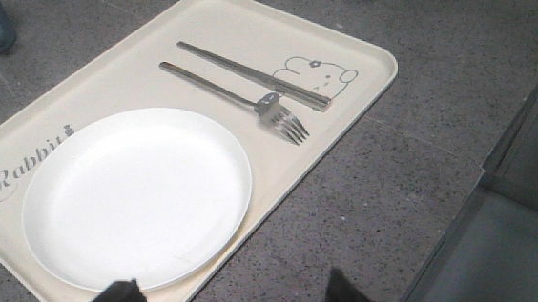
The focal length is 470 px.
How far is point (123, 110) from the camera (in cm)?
46.2
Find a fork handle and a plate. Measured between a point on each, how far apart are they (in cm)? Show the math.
Fork handle: at (166, 66), depth ~ 49.3 cm
Plate: at (142, 194), depth ~ 39.1 cm
Gap across the image ~ 13.8 cm
Depth gap = 49.3 - 39.1 = 10.2 cm
Straight-line distance = sqrt(gap across the image**2 + depth gap**2) = sqrt(13.8**2 + 10.2**2) = 17.2 cm
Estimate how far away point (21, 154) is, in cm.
43.6
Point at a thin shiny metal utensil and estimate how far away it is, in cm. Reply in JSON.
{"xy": [319, 102], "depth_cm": 43.8}
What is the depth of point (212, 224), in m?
0.367
